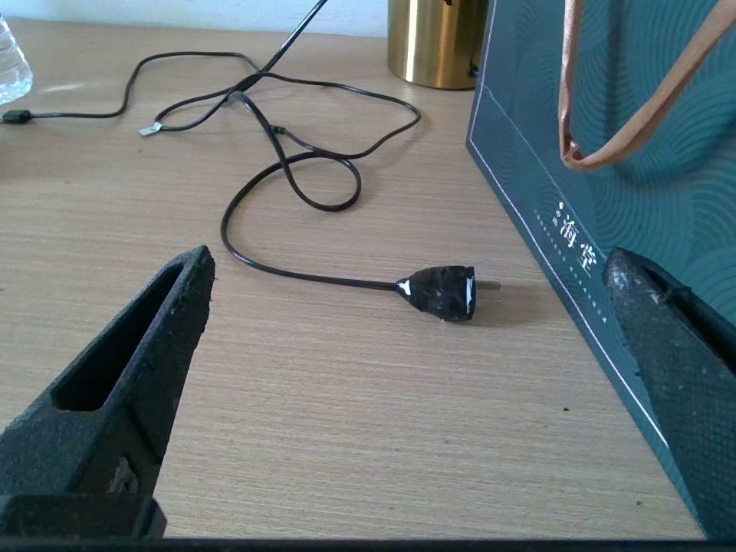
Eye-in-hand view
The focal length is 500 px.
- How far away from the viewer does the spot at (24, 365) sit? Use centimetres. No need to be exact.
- ~27 cm
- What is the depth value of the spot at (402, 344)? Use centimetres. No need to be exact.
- ~28 cm
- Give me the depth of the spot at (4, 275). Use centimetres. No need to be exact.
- ~31 cm
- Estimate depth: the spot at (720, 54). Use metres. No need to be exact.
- ~0.17 m
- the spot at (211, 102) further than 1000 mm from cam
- No
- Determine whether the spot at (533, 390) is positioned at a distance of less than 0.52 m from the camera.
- Yes
